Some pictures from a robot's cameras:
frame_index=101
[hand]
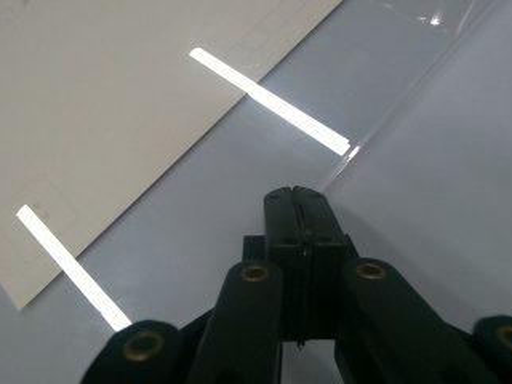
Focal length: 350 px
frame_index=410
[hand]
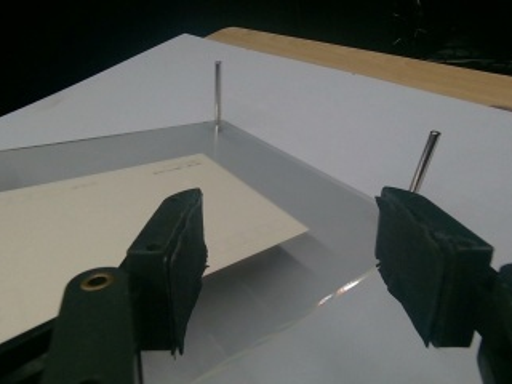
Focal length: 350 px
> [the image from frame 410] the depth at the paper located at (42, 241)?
roughly 18.8 cm
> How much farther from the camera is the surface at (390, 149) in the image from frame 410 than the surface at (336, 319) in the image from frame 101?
21.2 cm
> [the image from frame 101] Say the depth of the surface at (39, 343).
roughly 14.3 cm
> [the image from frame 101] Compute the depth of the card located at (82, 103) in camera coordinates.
roughly 17.8 cm
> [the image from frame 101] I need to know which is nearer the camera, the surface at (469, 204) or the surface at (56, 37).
the surface at (469, 204)
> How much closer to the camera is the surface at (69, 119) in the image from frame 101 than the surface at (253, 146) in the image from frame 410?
16.0 cm
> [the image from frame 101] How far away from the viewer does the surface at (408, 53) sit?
roughly 16.3 cm
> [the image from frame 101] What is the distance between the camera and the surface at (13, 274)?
roughly 15.3 cm
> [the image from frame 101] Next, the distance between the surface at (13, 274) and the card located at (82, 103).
roughly 8.8 cm
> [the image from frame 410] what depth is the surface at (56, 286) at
roughly 16.2 cm
